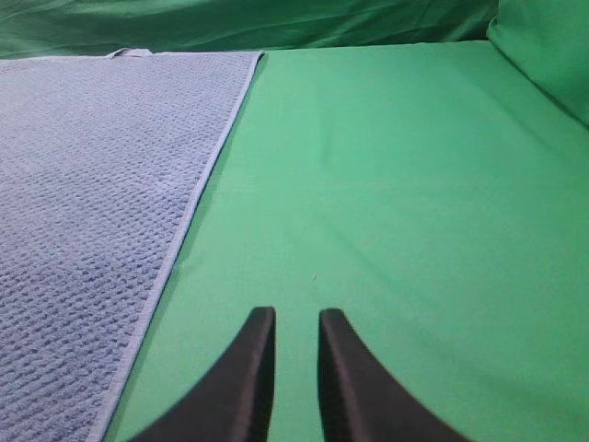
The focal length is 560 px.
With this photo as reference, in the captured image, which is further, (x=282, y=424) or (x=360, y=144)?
(x=360, y=144)

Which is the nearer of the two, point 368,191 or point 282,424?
point 282,424

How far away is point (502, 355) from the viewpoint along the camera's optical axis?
0.972ft

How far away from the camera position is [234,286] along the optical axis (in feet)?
1.152

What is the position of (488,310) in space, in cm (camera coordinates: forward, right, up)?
(32.5, 11.7, -4.3)

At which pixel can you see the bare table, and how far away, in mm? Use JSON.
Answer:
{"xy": [397, 165], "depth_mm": 455}

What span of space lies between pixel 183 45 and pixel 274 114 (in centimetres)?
32.3

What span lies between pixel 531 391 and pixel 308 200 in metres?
0.206

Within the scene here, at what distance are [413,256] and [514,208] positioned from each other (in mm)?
92

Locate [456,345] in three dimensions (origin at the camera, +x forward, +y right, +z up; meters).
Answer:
(0.305, 0.093, -0.059)

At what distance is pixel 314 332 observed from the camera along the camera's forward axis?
318 millimetres

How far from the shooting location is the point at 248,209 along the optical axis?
1.361 feet

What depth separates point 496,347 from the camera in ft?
0.988

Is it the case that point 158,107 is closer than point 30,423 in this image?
No

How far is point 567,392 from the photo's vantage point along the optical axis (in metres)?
0.275

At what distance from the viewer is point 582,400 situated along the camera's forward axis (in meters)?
0.271

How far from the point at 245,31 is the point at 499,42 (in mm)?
326

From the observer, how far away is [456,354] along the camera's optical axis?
0.984 ft
